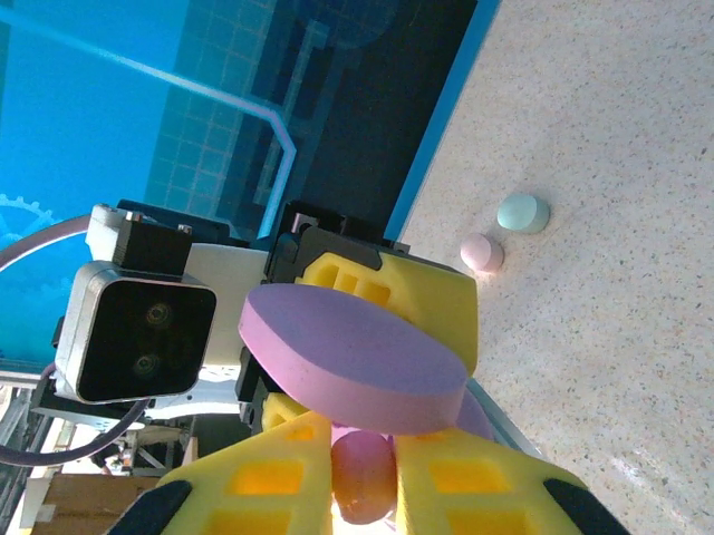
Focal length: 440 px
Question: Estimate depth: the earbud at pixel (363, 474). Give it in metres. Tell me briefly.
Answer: I'd say 0.082 meters.

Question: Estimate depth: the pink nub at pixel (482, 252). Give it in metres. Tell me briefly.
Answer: I'd say 0.516 meters.

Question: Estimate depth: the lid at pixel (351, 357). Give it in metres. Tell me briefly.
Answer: I'd say 0.082 meters.

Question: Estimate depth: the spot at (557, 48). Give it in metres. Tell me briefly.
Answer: I'd say 0.514 meters.

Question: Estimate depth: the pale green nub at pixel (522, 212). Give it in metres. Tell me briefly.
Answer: I'd say 0.471 meters.

